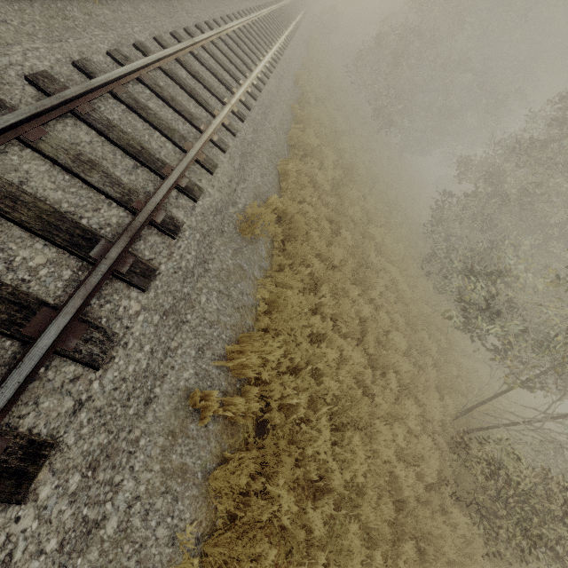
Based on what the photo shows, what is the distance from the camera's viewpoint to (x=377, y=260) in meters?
10.5

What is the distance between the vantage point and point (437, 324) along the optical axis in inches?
440

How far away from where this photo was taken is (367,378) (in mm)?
6480

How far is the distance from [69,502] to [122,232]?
265cm

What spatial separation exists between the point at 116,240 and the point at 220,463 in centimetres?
287

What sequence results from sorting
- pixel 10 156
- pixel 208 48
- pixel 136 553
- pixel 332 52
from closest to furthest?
pixel 136 553 < pixel 10 156 < pixel 208 48 < pixel 332 52

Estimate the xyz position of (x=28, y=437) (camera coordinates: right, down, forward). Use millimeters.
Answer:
(-1900, 1140, 2115)

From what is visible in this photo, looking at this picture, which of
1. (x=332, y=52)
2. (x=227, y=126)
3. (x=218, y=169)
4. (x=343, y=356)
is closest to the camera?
(x=218, y=169)

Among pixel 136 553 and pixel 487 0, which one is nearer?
pixel 136 553

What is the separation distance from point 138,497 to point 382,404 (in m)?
5.38

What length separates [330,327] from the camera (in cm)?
621

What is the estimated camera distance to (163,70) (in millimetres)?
5926

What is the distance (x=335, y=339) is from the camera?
5922mm

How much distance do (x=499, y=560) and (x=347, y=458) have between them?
5355 millimetres

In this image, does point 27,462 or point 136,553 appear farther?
point 136,553

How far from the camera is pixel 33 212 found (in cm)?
288

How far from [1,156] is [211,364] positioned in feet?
10.5

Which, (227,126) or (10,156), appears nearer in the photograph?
(10,156)

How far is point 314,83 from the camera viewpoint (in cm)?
1744

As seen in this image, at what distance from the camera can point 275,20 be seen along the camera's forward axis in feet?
57.9

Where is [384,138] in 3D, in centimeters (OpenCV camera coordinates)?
(1033, -1488, 2912)

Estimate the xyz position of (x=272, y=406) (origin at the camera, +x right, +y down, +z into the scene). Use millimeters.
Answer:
(-175, 1779, 4141)

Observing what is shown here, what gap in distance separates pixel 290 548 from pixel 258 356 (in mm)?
2531
